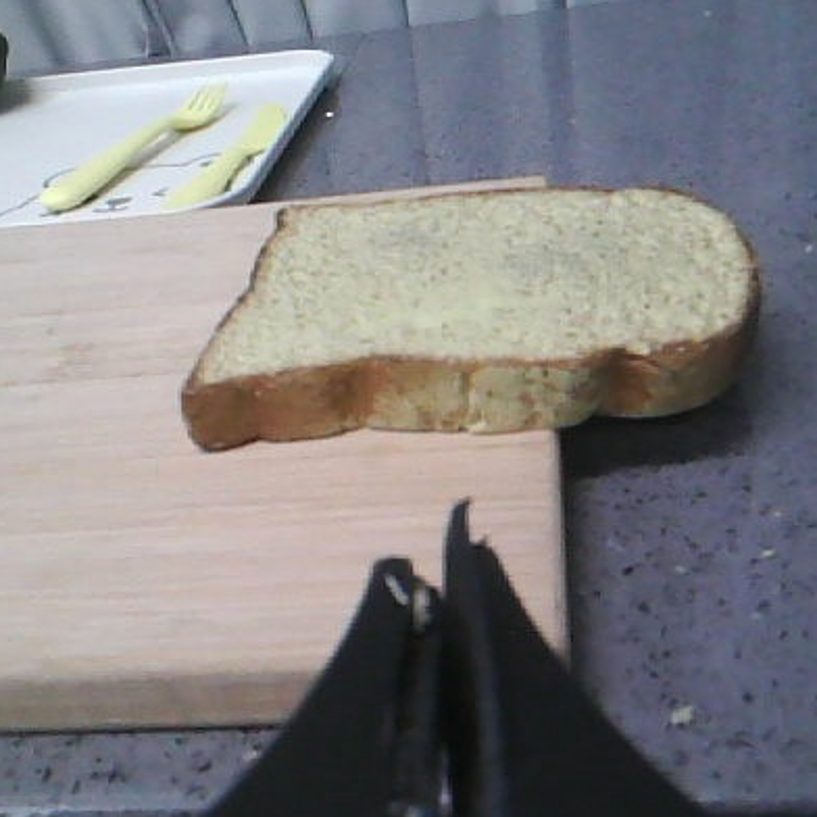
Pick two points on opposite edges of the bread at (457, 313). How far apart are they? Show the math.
Actual size ~ 14.2 cm
Opposite edges: (217, 329), (760, 294)
Size in the image = sqrt((760 - 217)**2 + (329 - 294)**2) = 544 px
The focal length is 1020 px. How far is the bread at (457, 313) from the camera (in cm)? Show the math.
Distance from the camera = focal length * actual size / size in the image = 1020 * 14.2 / 544 = 26.6 cm
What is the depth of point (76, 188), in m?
0.467
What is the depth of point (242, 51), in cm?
73.6
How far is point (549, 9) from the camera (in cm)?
70.8
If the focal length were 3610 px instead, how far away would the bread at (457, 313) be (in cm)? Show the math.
Distance from the camera = focal length * actual size / size in the image = 3610 * 14.2 / 544 = 94.2 cm
